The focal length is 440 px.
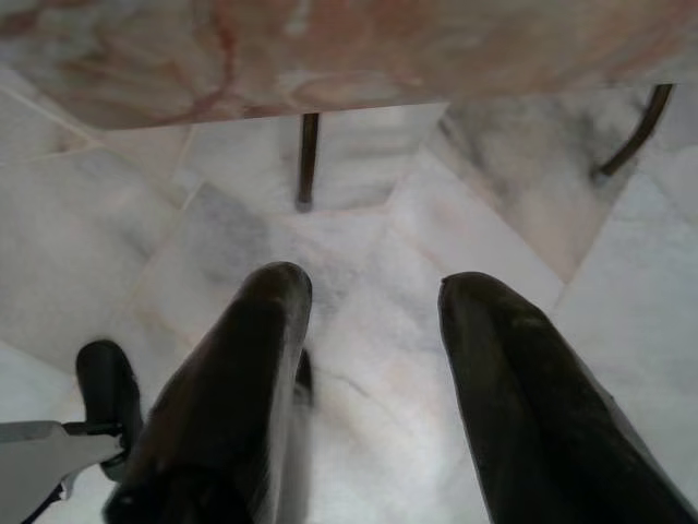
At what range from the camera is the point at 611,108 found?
0.714m

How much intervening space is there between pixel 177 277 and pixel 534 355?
2.092ft

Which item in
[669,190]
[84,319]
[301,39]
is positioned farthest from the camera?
[669,190]

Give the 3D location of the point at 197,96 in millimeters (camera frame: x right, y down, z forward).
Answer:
(-119, -126, 345)

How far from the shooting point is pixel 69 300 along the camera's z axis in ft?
2.055

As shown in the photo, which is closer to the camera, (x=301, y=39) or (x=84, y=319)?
(x=301, y=39)

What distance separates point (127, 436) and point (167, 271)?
0.748ft

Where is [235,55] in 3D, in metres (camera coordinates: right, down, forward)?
(-0.076, -0.135, 0.292)

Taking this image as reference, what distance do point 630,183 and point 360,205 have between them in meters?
0.449

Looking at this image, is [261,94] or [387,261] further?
[387,261]

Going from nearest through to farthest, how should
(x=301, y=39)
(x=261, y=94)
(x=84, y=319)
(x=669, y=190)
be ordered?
1. (x=301, y=39)
2. (x=261, y=94)
3. (x=84, y=319)
4. (x=669, y=190)

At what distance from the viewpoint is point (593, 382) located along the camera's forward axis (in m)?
0.065

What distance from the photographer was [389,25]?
27.9 cm

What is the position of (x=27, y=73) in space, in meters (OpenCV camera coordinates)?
(-0.208, -0.118, 0.283)

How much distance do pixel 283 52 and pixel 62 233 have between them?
1.659 ft

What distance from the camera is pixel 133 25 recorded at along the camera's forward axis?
9.78 inches

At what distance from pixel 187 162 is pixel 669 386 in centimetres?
84.6

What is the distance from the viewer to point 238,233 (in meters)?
0.648

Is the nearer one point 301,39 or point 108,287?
point 301,39

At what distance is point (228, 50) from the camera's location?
11.29 inches

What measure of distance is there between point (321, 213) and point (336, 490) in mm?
418

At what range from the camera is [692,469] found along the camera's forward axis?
71.5 cm

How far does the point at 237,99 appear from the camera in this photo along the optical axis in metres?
0.360
